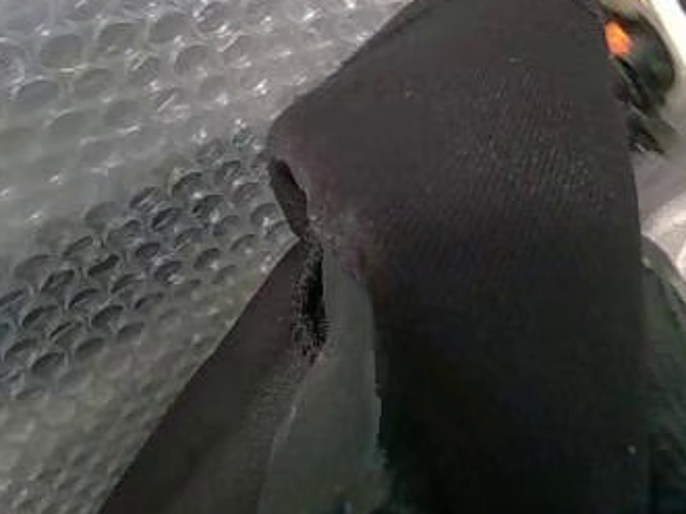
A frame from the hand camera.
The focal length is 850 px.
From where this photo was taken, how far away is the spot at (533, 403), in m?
About 0.061 meters.
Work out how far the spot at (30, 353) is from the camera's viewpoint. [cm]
About 19.0 centimeters.
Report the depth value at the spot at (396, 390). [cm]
About 6.4 centimeters.
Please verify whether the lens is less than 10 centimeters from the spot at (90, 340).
No.
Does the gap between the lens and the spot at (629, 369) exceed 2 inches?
Yes.
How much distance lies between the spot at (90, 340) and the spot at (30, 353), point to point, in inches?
About 0.5 inches.
